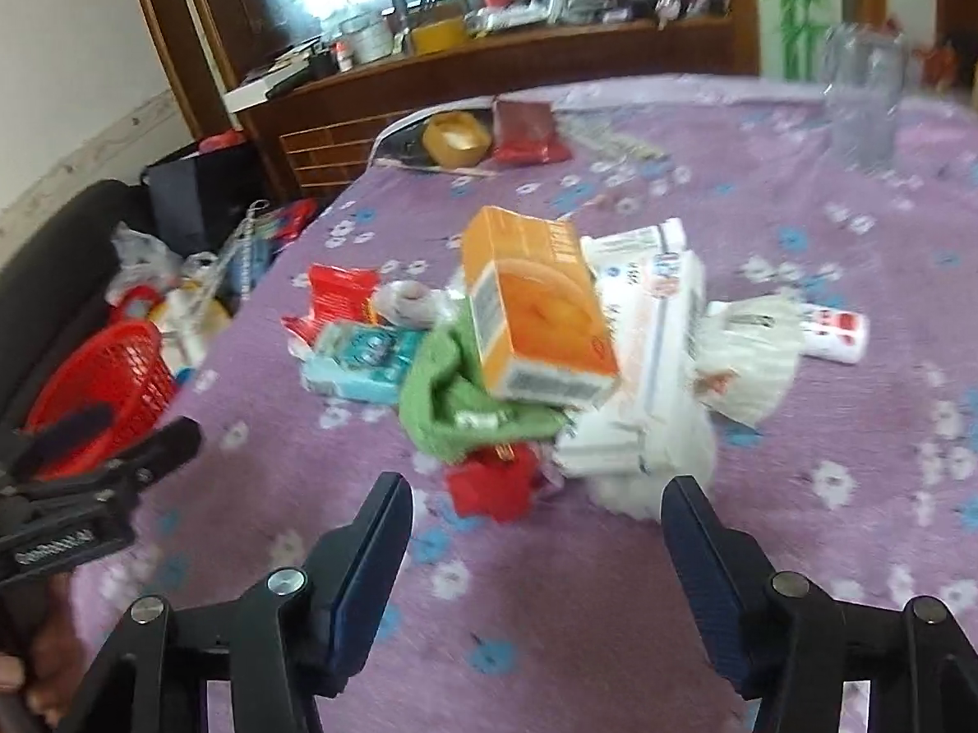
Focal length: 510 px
the small carton @ (542,334) physical width (centimeters) ... 5
